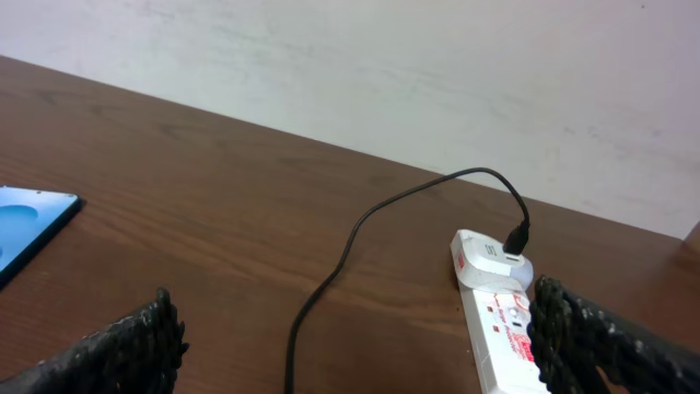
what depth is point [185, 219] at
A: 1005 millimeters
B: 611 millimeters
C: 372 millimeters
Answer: C
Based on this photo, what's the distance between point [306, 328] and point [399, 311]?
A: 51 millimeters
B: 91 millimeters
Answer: B
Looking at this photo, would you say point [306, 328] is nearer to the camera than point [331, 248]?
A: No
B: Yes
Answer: B
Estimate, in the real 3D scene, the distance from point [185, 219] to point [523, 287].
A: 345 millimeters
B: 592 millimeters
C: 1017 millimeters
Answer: A
